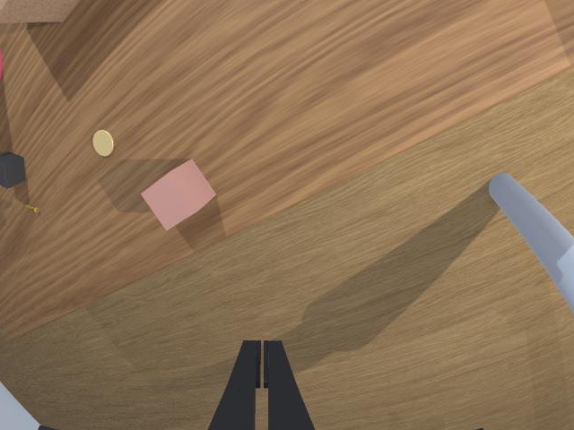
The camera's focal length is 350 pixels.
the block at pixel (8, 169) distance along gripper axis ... 19 cm
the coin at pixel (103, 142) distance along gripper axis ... 17 cm
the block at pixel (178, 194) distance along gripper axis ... 12 cm
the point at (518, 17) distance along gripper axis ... 10 cm
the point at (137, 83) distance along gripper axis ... 17 cm
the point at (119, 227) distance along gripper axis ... 17 cm
